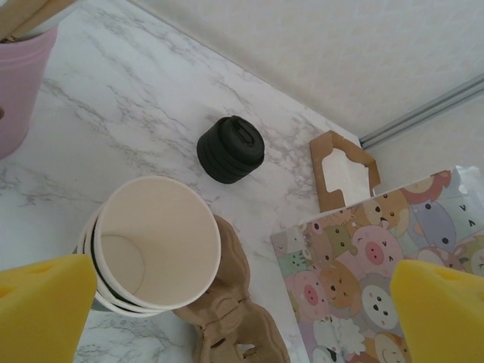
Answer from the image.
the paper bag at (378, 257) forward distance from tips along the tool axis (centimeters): 18.8
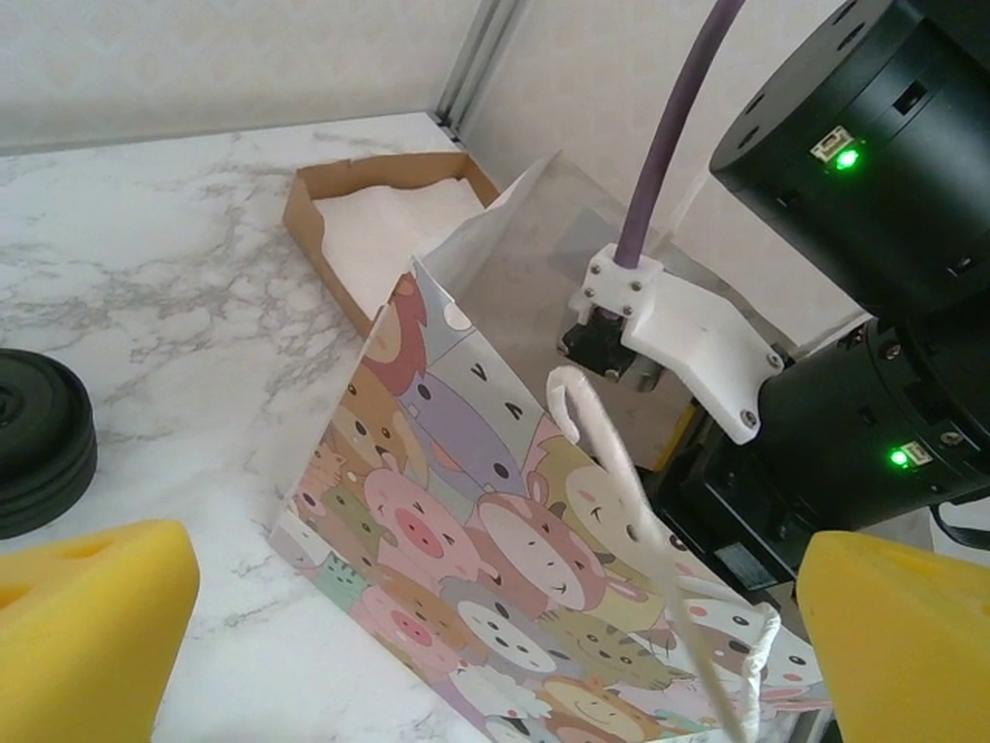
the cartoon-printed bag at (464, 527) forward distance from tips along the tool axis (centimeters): 10.7
